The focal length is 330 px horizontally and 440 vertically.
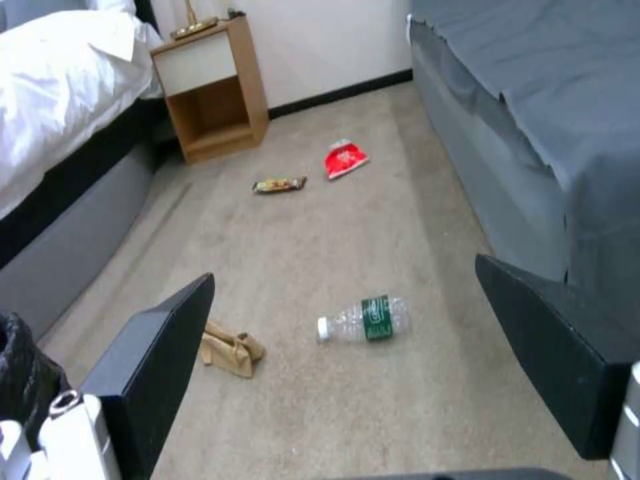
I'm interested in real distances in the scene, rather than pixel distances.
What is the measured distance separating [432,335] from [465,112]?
0.357 meters

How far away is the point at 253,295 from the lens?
850 millimetres

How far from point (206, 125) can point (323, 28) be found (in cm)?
77.5

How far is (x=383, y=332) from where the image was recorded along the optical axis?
24.84 inches

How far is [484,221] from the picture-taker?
29.31 inches

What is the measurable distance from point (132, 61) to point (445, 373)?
55.75 inches

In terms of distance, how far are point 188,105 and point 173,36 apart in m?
0.295

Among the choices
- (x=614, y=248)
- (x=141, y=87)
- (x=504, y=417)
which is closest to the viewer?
(x=614, y=248)

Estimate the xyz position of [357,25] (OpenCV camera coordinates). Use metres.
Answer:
(0.195, -0.814, 1.683)

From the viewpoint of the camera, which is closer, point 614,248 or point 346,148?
point 614,248

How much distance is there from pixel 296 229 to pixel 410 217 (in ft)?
1.123

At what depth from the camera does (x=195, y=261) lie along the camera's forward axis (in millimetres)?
1035

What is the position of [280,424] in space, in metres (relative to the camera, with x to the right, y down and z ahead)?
(-0.070, 0.250, 0.581)

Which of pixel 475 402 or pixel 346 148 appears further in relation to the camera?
pixel 346 148

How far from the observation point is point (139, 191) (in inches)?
56.90

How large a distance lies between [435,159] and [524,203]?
0.662 meters

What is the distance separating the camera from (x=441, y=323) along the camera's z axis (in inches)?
25.47

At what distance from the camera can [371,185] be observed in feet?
3.603

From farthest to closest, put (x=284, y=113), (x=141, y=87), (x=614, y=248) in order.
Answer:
(x=284, y=113), (x=141, y=87), (x=614, y=248)

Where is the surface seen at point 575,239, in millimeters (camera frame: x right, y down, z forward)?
(285, 2, 363)

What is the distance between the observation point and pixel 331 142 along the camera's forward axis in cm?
144.2

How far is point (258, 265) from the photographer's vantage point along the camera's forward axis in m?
0.935
